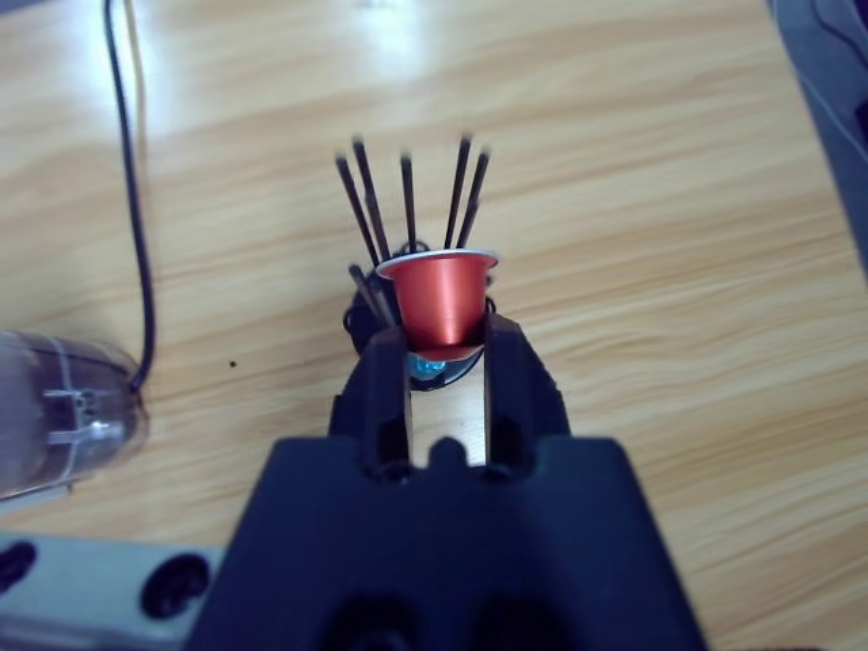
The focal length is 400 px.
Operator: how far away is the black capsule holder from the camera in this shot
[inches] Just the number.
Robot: 12.2
